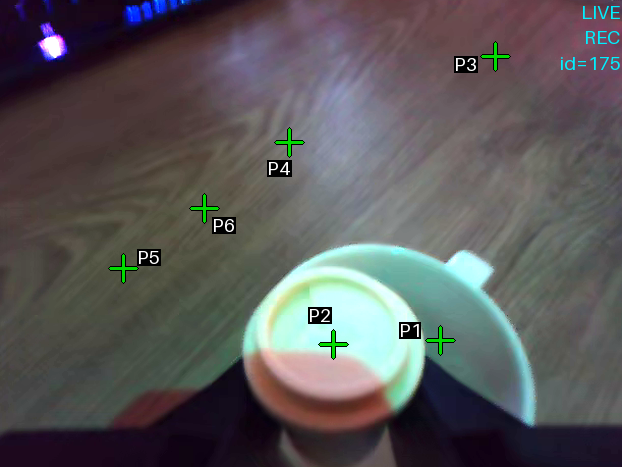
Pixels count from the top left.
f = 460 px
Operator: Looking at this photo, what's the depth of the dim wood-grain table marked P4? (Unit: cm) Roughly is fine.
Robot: 30 centimeters.
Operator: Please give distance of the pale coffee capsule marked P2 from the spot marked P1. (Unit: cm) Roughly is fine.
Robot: 9 centimeters.
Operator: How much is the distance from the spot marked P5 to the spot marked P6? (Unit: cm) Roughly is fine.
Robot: 6 centimeters.
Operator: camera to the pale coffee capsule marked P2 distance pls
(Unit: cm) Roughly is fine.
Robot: 9 centimeters.
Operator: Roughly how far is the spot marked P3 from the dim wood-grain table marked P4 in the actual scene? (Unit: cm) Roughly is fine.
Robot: 20 centimeters.
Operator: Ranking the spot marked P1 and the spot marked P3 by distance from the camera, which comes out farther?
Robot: The spot marked P3.
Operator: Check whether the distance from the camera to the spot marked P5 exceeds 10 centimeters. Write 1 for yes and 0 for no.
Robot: 1
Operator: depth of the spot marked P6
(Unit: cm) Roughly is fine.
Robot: 27 centimeters.
